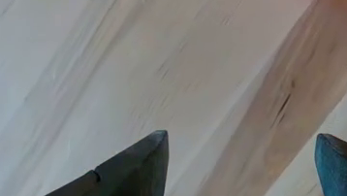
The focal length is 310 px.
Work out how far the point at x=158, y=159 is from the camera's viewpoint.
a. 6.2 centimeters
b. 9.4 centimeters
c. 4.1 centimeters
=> b
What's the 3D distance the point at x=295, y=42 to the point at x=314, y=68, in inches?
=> 0.7 inches
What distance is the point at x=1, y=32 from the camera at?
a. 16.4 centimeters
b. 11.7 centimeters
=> a
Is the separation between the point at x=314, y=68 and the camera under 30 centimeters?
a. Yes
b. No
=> a
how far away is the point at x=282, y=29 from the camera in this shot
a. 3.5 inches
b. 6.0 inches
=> b
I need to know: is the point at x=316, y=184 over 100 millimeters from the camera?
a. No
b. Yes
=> b
